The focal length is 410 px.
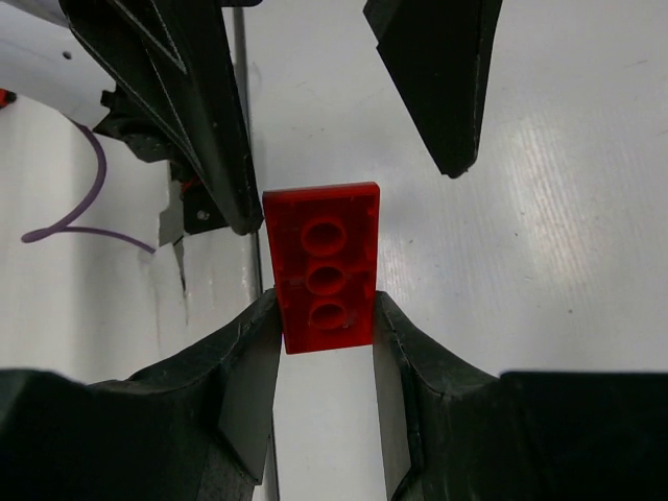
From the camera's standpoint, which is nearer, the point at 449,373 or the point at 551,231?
the point at 449,373

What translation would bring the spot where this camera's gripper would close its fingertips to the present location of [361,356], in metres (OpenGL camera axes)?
(0.023, -0.082, -0.232)

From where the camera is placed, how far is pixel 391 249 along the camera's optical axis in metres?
0.39

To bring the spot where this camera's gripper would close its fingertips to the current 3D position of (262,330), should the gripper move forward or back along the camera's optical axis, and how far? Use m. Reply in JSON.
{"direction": "back", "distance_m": 0.041}

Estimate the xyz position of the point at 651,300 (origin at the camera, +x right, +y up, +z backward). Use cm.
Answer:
(23.0, -3.8, -30.2)

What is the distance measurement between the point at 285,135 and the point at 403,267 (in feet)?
0.67

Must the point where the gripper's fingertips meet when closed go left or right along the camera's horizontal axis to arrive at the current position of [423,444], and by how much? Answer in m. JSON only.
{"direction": "right", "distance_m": 0.016}

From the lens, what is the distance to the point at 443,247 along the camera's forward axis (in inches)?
14.56

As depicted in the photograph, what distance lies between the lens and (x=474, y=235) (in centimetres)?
36.1

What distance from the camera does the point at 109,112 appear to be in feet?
1.16

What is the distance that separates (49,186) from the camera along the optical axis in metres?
0.62

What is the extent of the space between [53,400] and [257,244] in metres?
0.42

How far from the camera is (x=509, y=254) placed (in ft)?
1.14

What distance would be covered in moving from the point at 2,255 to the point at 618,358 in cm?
81.4

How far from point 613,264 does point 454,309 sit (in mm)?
127

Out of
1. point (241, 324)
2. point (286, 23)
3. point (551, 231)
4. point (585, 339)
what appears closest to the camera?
point (241, 324)

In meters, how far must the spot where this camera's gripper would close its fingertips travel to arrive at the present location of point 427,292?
0.23

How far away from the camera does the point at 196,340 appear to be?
0.45 m

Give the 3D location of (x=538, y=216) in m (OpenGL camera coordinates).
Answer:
(0.164, 0.027, -0.343)

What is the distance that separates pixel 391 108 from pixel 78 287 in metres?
0.48

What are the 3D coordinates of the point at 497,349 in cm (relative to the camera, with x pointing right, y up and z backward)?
(12.8, -8.3, -33.8)

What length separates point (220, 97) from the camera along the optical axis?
88mm

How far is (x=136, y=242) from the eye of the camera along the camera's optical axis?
0.53 m

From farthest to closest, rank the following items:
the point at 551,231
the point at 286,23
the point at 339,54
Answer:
the point at 286,23
the point at 339,54
the point at 551,231

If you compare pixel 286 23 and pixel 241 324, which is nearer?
pixel 241 324

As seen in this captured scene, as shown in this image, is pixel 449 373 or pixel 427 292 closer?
pixel 449 373

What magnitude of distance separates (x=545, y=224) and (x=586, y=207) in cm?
3.3
